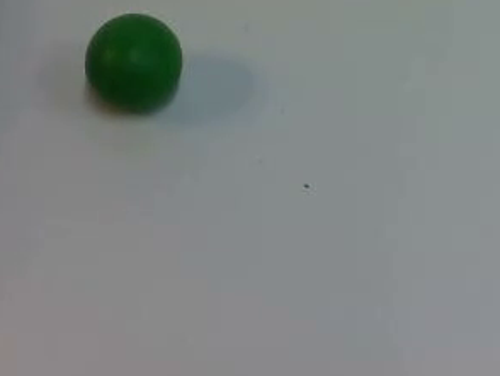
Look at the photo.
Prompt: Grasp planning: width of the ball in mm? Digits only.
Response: 42

